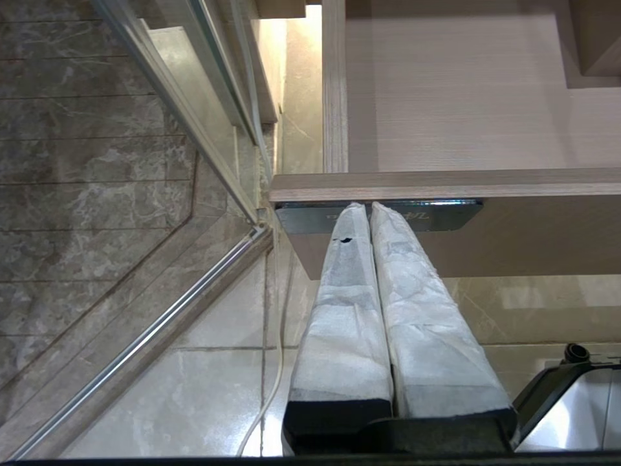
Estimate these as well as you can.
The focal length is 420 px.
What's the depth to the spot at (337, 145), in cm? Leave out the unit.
27.1
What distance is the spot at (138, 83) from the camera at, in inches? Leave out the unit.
26.7
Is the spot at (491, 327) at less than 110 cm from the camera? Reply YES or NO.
YES
